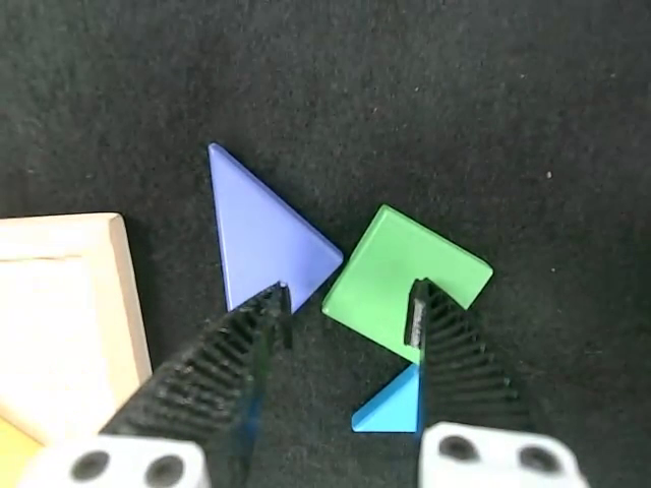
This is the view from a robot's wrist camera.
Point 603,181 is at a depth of 5 inches.
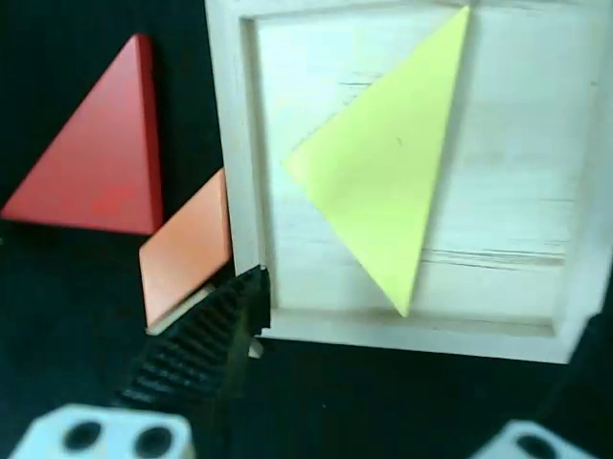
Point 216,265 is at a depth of 6 inches.
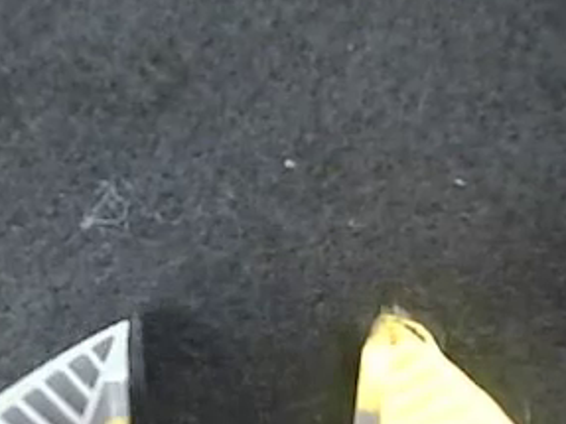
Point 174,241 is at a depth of 6 inches.
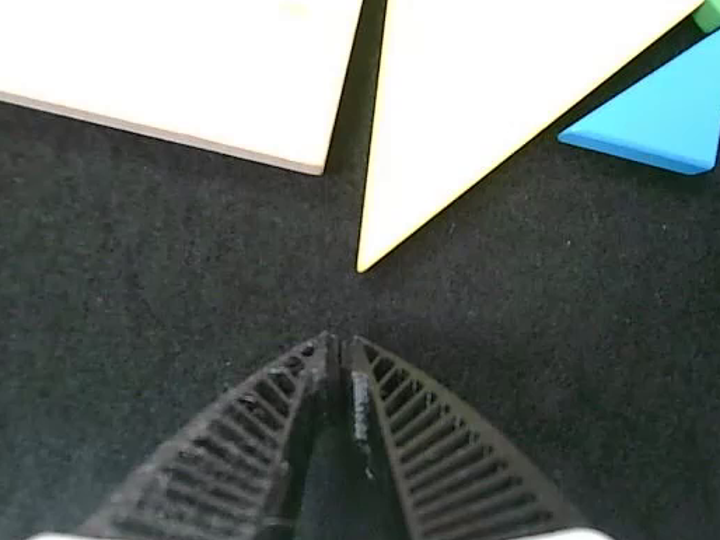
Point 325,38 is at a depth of 5 inches.
